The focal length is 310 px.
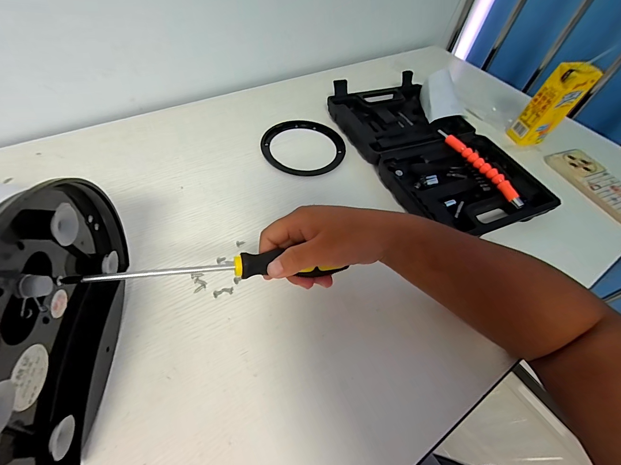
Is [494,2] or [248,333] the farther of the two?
[494,2]

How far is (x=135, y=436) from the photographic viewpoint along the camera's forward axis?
0.827ft

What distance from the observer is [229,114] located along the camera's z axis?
55.0 centimetres

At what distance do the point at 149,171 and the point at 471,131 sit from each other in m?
0.531

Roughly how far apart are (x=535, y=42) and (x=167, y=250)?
1009 millimetres

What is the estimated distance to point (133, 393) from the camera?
10.64 inches

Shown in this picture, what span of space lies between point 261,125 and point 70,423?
44.9 cm

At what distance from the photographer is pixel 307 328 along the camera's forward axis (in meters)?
0.316

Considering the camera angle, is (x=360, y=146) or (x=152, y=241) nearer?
(x=152, y=241)

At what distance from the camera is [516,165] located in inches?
18.62

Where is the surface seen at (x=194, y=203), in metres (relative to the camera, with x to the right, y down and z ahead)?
(-0.155, -0.039, 0.408)

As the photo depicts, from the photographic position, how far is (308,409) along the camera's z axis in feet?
0.908

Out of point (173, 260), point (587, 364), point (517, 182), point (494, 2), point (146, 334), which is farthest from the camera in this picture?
point (494, 2)

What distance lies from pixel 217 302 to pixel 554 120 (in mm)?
629

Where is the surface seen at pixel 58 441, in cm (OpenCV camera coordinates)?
(-16.7, 13.9, 20.2)

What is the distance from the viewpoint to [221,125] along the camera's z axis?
1.705ft

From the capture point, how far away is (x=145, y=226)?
37.8 cm

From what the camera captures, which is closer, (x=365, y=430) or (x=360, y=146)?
(x=365, y=430)

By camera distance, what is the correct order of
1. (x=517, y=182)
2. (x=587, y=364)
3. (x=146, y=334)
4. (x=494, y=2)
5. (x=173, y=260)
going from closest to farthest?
(x=587, y=364) → (x=146, y=334) → (x=173, y=260) → (x=517, y=182) → (x=494, y=2)

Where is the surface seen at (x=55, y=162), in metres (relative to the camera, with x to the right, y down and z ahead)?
(-0.354, -0.098, 0.424)

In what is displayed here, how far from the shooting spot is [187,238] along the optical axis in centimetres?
37.4

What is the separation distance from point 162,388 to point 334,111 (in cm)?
46.6

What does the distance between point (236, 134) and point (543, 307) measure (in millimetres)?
459
